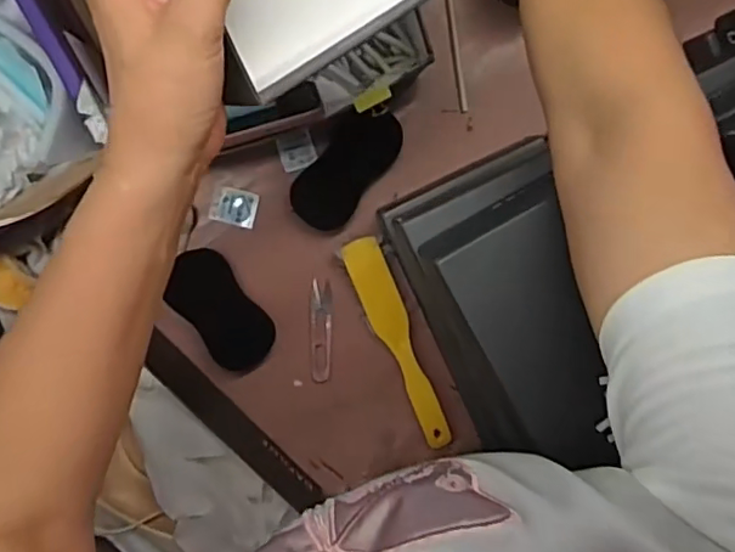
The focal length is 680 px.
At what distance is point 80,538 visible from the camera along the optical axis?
1.117ft

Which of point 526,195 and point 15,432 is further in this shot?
point 526,195

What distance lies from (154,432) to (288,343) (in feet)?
0.525

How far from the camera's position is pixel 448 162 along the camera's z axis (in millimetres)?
684

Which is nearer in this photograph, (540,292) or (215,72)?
(215,72)

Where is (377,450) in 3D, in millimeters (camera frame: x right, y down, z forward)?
(10, 181, 707)

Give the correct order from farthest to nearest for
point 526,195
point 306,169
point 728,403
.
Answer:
point 306,169
point 526,195
point 728,403

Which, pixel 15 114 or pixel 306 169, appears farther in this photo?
pixel 306 169

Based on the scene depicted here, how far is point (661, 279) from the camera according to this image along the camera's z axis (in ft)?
0.929

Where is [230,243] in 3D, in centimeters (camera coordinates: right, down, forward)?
(-13.6, -3.2, 67.3)

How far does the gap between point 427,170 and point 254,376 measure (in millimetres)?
273

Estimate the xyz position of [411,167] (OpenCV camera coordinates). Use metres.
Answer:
(0.045, -0.111, 0.694)

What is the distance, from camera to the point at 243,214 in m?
0.670

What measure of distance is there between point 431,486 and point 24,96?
41.9 cm

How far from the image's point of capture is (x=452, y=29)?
659mm

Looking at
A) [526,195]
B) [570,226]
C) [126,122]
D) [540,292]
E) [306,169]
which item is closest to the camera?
[126,122]

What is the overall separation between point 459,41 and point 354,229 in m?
0.208

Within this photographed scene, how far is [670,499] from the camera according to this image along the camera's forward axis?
24.7cm

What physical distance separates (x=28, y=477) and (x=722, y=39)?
1.993 feet

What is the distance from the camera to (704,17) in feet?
2.030

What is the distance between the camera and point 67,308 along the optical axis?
0.319 meters

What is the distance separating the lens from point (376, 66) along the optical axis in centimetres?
64.1
